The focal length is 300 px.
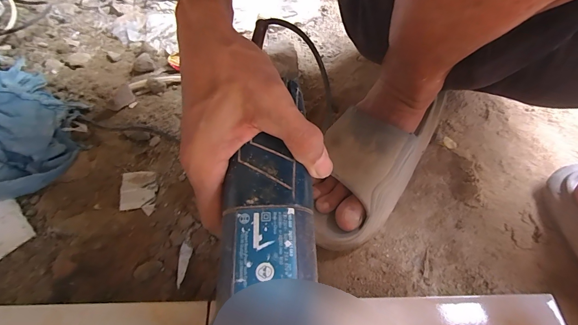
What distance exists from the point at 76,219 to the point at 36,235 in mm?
42

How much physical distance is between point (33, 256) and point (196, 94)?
0.999 feet

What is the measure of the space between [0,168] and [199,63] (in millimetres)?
331

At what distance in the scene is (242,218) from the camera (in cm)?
18.2

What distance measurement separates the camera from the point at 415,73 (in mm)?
287

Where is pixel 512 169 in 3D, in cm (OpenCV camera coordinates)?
(30.3, 1.0, 39.3)

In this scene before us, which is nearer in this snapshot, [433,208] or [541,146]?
[433,208]

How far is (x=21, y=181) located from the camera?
359 mm

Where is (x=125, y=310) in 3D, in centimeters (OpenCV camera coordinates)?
(-12.8, 11.6, 23.5)

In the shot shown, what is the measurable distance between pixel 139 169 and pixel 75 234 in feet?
0.346

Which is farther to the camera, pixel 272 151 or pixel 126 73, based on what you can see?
pixel 126 73

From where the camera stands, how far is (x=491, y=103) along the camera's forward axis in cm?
45.6

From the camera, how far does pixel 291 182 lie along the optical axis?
19.2 centimetres

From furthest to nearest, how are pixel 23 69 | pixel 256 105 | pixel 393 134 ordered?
pixel 23 69
pixel 393 134
pixel 256 105

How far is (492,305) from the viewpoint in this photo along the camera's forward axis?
0.772ft

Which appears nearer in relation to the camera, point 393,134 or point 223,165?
point 223,165

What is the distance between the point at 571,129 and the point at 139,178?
0.622m

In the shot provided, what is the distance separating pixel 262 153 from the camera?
0.198 m

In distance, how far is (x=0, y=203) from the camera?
0.359 m

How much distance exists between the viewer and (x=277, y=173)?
0.193 metres

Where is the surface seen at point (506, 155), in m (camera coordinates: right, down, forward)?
(0.304, -0.009, 0.406)

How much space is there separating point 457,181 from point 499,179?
6.0cm

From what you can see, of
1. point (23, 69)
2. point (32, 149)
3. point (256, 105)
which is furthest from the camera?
point (23, 69)
